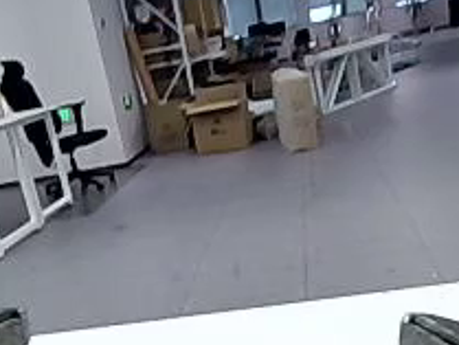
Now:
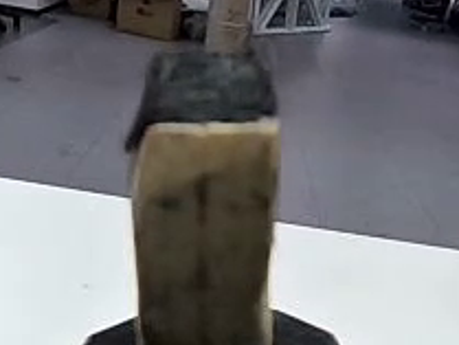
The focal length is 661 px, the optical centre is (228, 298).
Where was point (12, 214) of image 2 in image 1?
out of view
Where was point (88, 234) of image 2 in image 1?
out of view
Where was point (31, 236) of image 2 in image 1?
out of view
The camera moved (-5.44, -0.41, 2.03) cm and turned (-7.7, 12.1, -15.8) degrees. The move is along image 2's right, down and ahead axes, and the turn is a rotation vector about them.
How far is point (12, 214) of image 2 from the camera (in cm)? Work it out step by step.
Match in image 1: out of view, so can't triangulate
Depth by eye ≈ 43.0 cm
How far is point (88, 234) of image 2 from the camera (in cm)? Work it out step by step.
Match in image 1: out of view, so can't triangulate
Depth by eye ≈ 42.2 cm
